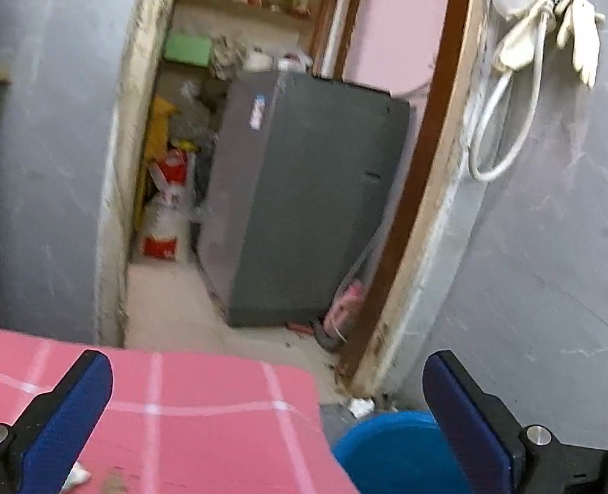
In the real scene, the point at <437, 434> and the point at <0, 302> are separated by 76.6cm, point to point.
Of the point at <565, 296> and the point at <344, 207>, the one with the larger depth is the point at <344, 207>.
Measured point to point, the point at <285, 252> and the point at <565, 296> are 78.6cm apart.
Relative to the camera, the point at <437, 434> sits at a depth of 41.8cm.
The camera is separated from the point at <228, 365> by 32.0cm.
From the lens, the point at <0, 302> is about 53.4cm away.
